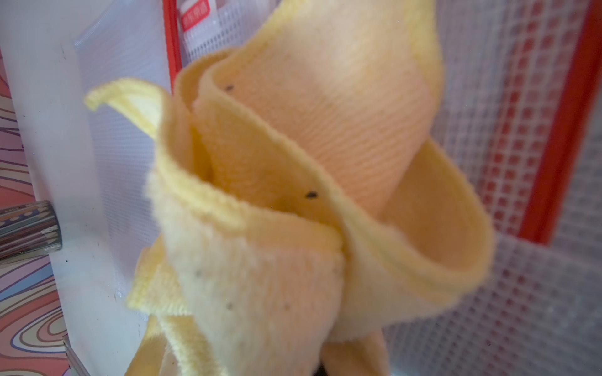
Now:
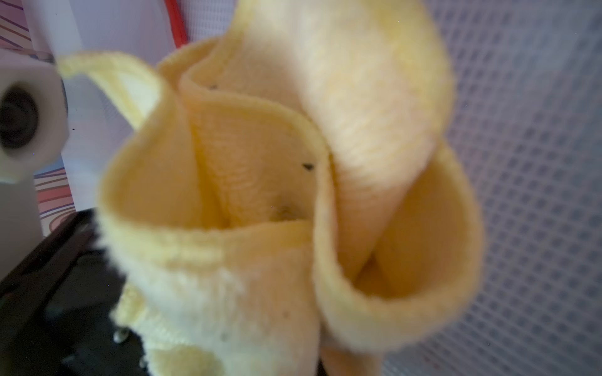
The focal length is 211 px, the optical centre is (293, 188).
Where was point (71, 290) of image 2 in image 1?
out of view
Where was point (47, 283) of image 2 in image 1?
out of view
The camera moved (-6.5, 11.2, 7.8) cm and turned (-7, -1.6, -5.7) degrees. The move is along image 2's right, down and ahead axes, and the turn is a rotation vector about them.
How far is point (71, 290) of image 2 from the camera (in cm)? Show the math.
Same point in image 1: out of view, so can't triangulate
Estimated depth ≈ 8.2 cm
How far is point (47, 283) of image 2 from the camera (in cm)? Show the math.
Same point in image 1: out of view, so can't triangulate
Estimated depth ≈ 8.3 cm
